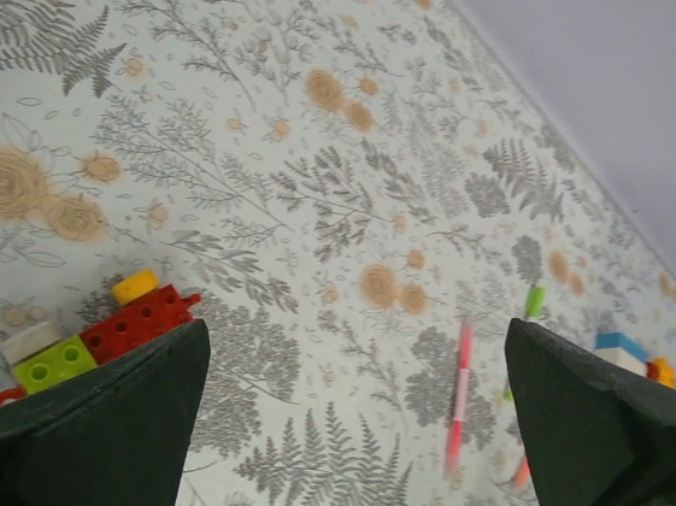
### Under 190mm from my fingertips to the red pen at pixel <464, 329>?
No.

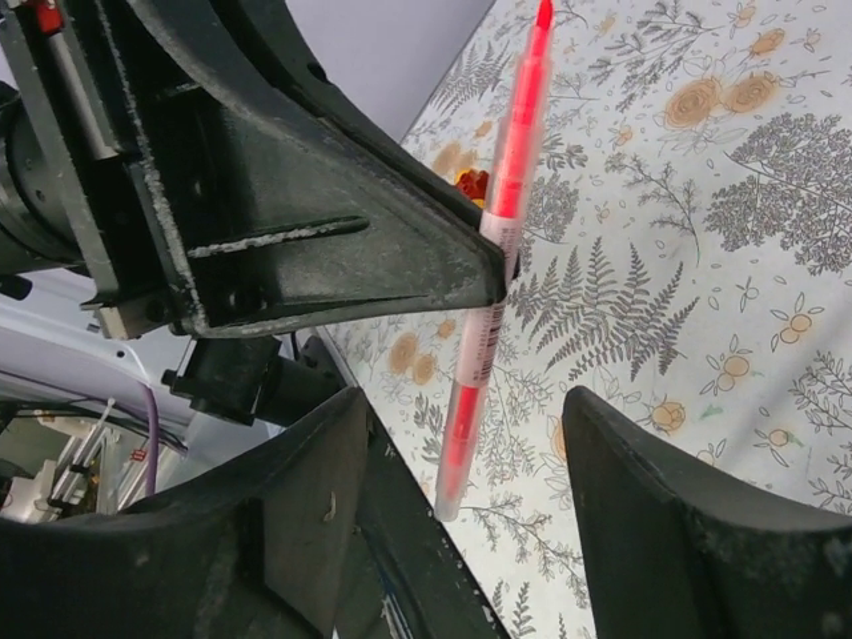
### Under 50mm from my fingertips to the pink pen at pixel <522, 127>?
No.

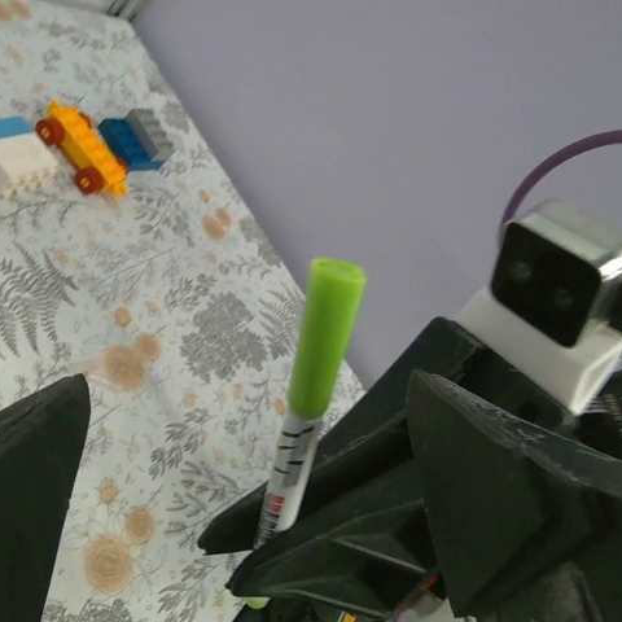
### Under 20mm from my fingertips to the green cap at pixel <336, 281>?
No.

